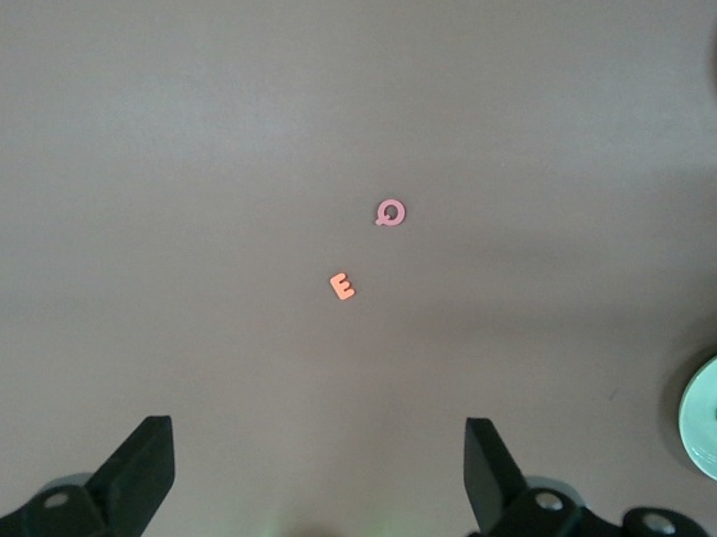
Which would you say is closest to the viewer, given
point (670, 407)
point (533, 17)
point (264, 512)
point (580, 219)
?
point (533, 17)

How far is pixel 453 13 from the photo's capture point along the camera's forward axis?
572 millimetres

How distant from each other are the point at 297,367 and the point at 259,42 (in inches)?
16.26

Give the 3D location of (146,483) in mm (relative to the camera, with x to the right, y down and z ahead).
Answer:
(-56, 57, 131)

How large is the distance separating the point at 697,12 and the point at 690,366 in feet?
1.408

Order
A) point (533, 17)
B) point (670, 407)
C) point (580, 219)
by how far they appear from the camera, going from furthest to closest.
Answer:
1. point (670, 407)
2. point (580, 219)
3. point (533, 17)

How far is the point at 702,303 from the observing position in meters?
0.628

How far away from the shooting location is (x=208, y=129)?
60.8 cm

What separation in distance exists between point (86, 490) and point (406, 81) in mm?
563

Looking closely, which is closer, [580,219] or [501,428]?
[580,219]

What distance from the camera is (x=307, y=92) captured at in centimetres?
59.6

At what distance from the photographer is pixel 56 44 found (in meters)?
0.595

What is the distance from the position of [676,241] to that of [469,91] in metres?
0.316

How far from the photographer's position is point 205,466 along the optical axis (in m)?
0.699

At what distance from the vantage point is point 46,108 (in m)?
0.610

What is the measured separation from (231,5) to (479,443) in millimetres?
601

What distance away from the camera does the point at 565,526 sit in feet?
0.324

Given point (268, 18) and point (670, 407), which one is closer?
point (268, 18)

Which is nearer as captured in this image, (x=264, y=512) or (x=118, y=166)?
(x=118, y=166)

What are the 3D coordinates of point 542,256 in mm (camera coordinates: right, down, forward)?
(230, -15, 623)

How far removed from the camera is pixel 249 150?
0.611m

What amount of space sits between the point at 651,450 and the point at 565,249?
0.301 m

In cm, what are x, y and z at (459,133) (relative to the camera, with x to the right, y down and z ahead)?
(12.1, -16.4, 59.8)
